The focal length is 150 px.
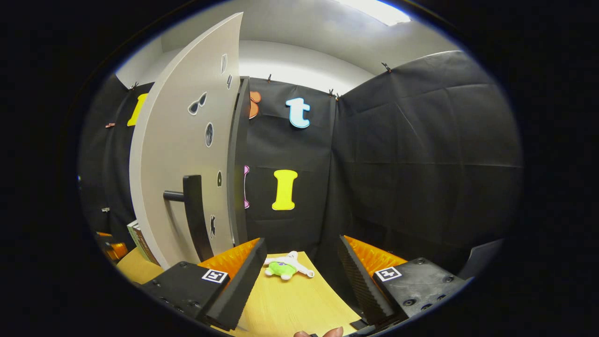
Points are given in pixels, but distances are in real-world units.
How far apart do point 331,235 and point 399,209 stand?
0.62 metres

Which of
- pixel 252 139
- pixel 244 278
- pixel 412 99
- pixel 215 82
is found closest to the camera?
pixel 244 278

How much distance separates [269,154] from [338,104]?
2.481ft

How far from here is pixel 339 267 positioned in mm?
882

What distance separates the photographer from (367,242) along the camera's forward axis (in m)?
0.72

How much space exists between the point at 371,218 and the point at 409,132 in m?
0.54

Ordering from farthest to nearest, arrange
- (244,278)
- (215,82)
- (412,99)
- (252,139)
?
(252,139), (412,99), (215,82), (244,278)

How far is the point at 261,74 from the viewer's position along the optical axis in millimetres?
863

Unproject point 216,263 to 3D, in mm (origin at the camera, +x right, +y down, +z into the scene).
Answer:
(-64, 80, 82)

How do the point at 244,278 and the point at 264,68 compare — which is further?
the point at 264,68

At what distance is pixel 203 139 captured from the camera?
18.7 centimetres

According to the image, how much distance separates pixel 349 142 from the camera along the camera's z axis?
96.0 centimetres

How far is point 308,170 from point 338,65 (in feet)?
4.56

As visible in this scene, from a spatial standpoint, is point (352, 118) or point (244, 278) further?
point (352, 118)

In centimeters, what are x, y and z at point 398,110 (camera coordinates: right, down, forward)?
(49.7, -35.4, 57.8)

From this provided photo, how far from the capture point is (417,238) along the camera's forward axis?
44.2cm

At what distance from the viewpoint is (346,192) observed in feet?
3.17

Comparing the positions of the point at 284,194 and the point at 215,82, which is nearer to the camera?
the point at 215,82

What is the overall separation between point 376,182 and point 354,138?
1.214 feet

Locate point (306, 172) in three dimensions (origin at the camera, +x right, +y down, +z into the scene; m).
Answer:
(0.046, 0.006, 1.052)

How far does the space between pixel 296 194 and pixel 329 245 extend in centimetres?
53.4

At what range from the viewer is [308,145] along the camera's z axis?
3.447ft

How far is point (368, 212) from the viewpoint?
0.76 m
